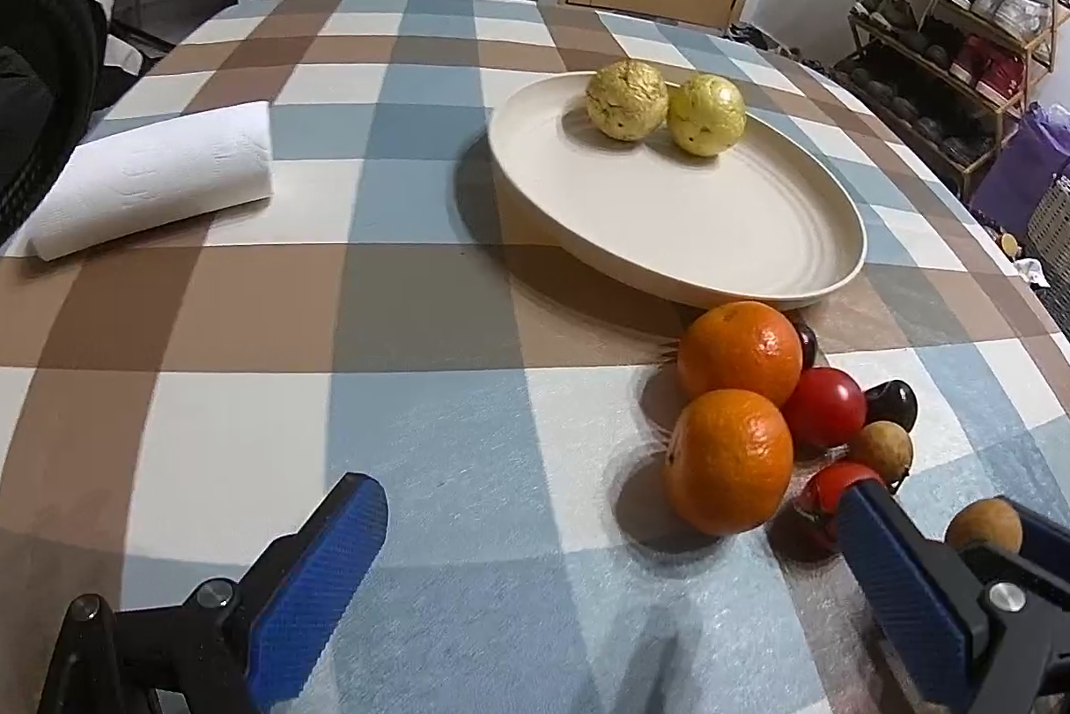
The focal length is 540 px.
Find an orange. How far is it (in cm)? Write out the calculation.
Location: (730, 447)
Opposite edges: (707, 534), (751, 392)
Apparent span = sqrt((751 - 707)^2 + (534 - 392)^2) = 149 px
Physical span ≈ 4.0 cm
Depth = focal length * physical span / apparent span = 540 * 4.0 / 149 = 14.5 cm
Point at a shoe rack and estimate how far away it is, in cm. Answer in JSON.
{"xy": [1038, 53], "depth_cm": 105.8}
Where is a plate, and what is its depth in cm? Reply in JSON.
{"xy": [759, 220], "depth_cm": 28.2}
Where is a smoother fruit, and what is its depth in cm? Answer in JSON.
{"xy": [823, 411], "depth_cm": 17.3}
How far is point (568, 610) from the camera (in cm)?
13.0
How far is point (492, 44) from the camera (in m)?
0.381
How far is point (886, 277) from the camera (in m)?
0.291
